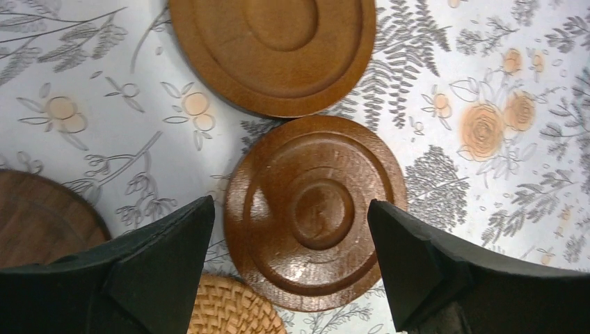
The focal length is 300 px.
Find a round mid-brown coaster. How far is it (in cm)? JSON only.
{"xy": [320, 166], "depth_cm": 16.6}
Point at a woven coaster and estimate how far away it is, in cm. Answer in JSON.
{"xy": [232, 311], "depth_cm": 15.9}
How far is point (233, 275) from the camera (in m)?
0.16
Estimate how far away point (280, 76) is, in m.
0.15
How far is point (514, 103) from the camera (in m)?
0.22
